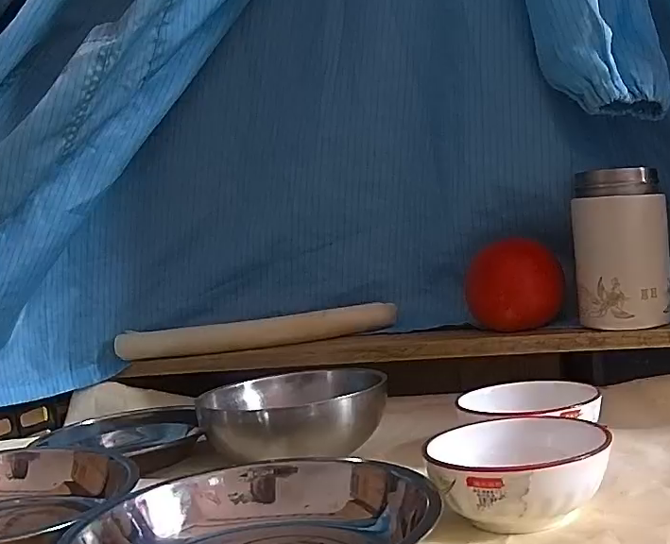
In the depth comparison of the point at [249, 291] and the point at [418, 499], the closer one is the point at [418, 499].
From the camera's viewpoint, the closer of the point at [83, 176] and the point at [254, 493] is the point at [254, 493].
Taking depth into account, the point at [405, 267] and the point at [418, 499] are 31 cm apart.
